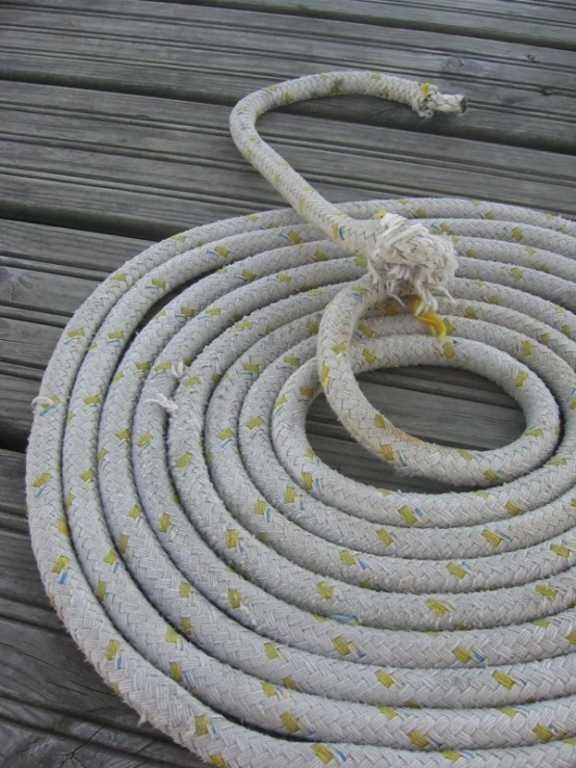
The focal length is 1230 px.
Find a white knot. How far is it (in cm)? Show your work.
Pixel: (412, 260)
Endpoints: (377, 234), (448, 294)
Apparent span = √((448 − 377)² + (294 − 234)²) = 93 px
Physical span ≈ 7.5 cm
Depth = focal length × physical span ÷ apparent span = 1230 × 7.5 ÷ 93 = 99.2 cm
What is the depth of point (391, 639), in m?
0.89
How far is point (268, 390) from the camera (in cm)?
104.7
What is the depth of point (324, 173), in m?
1.31
